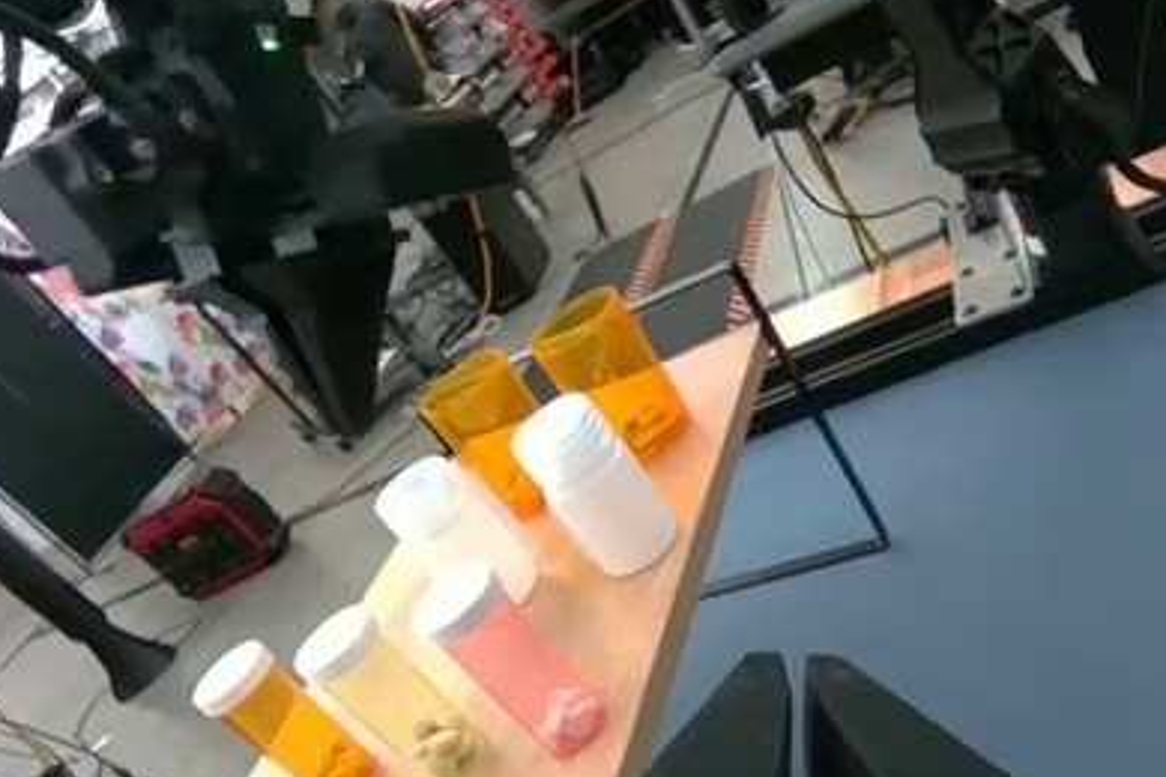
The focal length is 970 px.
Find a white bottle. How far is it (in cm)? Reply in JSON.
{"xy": [611, 506], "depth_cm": 33.5}
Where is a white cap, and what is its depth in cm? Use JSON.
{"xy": [336, 647], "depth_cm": 28.5}
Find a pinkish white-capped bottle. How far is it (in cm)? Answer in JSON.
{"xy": [470, 620], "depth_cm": 26.3}
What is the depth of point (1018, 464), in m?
0.517
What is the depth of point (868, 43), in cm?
97.0
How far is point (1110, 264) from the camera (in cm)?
57.4
